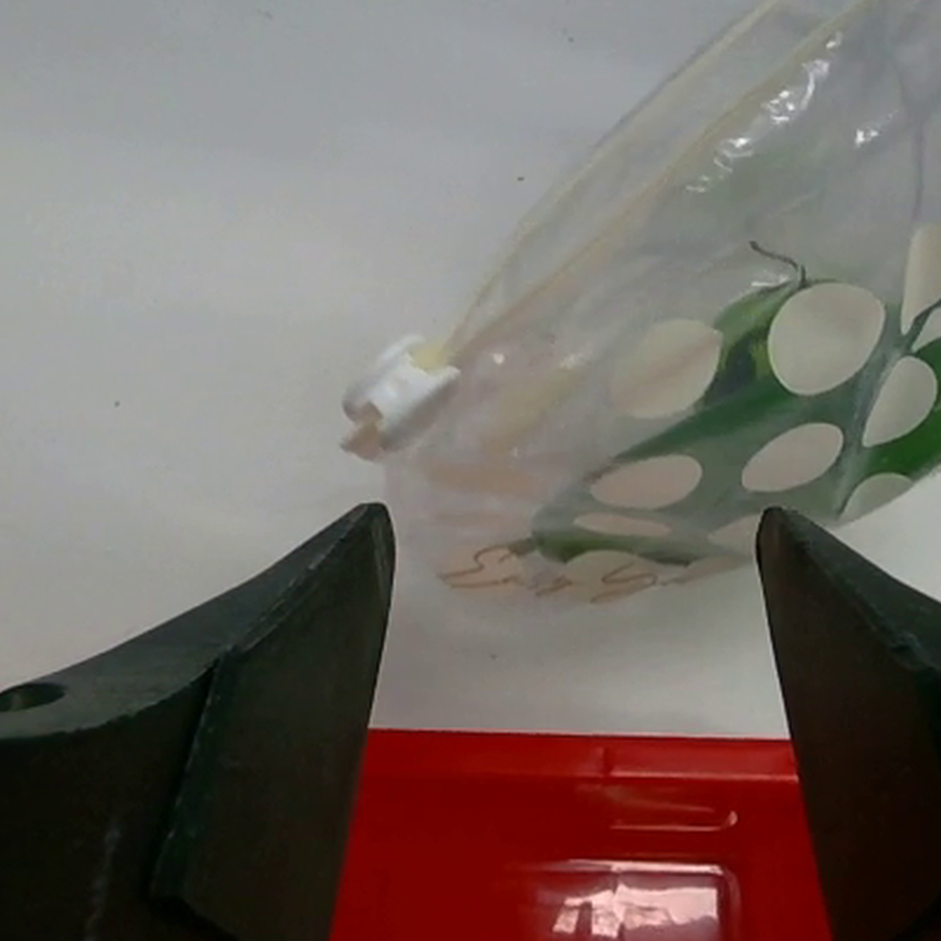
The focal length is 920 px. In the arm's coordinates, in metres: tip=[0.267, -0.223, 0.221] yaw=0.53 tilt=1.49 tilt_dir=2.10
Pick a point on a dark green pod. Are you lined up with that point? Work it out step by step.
Dark green pod: pixel (745, 399)
Spot straight below the gripper: (560, 767)
Gap right in the picture ≈ 0.038 m
Gap up in the picture ≈ 0.060 m
Picture right, in the arm's axes = (cos(yaw), sin(yaw)) = (cos(0.53), sin(0.53)) = (0.863, 0.506)
Picture up, in the arm's axes = (-sin(yaw), cos(yaw)) = (-0.506, 0.863)
Move = gap right · picture right + gap up · picture up = 0.038 · (0.863, 0.506) + 0.060 · (-0.506, 0.863) = (0.002, 0.071) m
Target = tip + move = (0.267, -0.223) + (0.002, 0.071) = (0.269, -0.152) m
Distance to move = √(0.002² + 0.071²) = 0.071 m
Lined up (within 0.02 m)? 0.071 ≥ 0.02, so no
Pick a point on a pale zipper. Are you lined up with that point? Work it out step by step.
Pale zipper: pixel (780, 47)
Spot straight below the gripper: (560, 767)
Gap right in the picture ≈ 0.032 m
Gap up in the picture ≈ 0.078 m
Picture right, in the arm's axes = (cos(yaw), sin(yaw)) = (cos(0.53), sin(0.53)) = (0.863, 0.506)
Picture up, in the arm's axes = (-sin(yaw), cos(yaw)) = (-0.506, 0.863)
Move = gap right · picture right + gap up · picture up = 0.032 · (0.863, 0.506) + 0.078 · (-0.506, 0.863) = (-0.012, 0.084) m
Target = tip + move = (0.267, -0.223) + (-0.012, 0.084) = (0.255, -0.139) m
Distance to move = √((-0.012)² + 0.084²) = 0.085 m
Lined up (within 0.02 m)? 0.085 ≥ 0.02, so no
